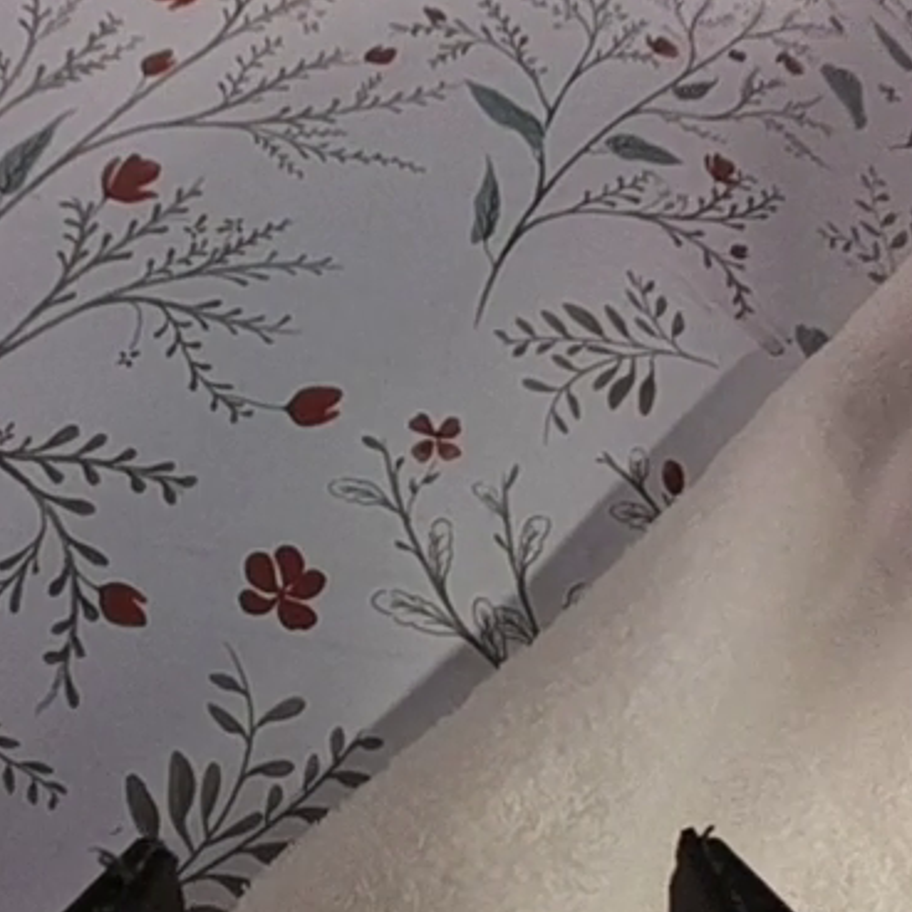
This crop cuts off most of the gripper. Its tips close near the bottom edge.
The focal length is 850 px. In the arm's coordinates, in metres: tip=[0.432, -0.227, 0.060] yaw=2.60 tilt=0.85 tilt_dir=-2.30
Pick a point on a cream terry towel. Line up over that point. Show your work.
Cream terry towel: pixel (821, 667)
Going straight down, the gripper lands at: (382, 858)
Gap right in the picture: about 0.100 m
Gap up in the picture: about 0.033 m
Picture right, in the arm's axes = (cos(yaw), sin(yaw)) = (cos(2.60), sin(2.60)) = (-0.857, 0.516)
Picture up, in the arm's axes = (-sin(yaw), cos(yaw)) = (-0.516, -0.857)
Move = gap right * picture right + gap up * picture up = 0.100 * (-0.857, 0.516) + 0.033 * (-0.516, -0.857) = (-0.103, 0.023) m
New position = tip + move = (0.432, -0.227) + (-0.103, 0.023) = (0.329, -0.204) m
Length of the move = sqrt((-0.103)^2 + 0.023^2) = 0.106 m
Lined up before moving (within 0.02 m)? 0.106 >= 0.02, so no
